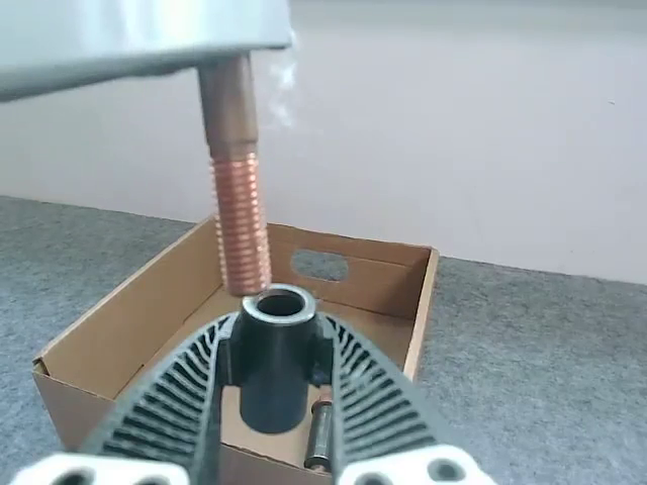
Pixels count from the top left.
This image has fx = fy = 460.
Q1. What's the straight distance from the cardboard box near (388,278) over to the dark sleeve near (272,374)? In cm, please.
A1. Straight line: 24.5 cm.

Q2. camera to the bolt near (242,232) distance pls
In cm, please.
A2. About 9.2 cm from the camera.

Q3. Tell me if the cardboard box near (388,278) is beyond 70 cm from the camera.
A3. no

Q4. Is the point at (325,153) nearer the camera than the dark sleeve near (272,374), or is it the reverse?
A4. The dark sleeve near (272,374), by the look of it.

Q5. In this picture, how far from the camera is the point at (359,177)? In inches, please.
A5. Estimated at 17.2 in.

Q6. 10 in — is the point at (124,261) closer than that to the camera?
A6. no

